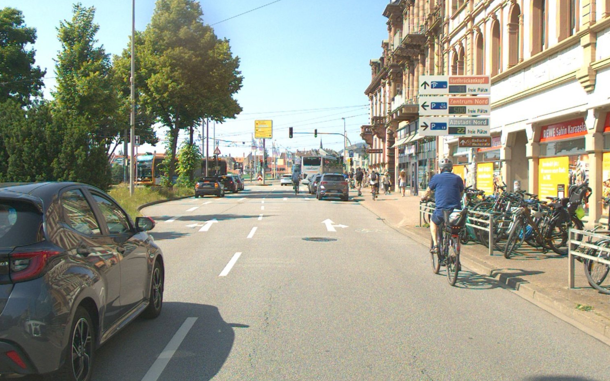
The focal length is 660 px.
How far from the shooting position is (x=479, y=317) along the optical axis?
7186 millimetres

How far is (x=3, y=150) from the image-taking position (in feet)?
52.0

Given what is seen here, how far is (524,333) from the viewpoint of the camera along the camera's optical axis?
6453mm

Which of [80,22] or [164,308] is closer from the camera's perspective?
[164,308]

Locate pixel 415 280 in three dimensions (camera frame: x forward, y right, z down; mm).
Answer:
(9638, 1622, 1257)

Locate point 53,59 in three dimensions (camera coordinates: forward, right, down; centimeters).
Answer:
(2255, -863, -431)

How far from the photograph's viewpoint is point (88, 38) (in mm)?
22748

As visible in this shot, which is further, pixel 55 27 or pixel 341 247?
pixel 55 27

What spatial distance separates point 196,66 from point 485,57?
22.0 m

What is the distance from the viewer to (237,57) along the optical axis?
45237 millimetres

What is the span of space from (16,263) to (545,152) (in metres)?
20.8

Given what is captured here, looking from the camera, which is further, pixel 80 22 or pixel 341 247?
pixel 80 22

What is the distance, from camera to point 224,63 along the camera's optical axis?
43.8m

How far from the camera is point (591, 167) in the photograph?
18.2 meters

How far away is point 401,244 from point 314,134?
5835 centimetres

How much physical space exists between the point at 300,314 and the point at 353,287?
178cm

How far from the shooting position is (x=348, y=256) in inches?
481

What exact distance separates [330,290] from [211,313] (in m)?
2.05

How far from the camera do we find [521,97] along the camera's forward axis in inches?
932

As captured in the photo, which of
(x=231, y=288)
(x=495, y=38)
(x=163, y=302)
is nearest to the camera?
(x=163, y=302)

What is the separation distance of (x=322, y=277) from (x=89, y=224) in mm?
4972

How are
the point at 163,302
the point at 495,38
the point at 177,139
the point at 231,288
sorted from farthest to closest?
the point at 177,139
the point at 495,38
the point at 231,288
the point at 163,302

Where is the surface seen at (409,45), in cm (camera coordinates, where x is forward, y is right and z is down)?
(4272, 684, -904)
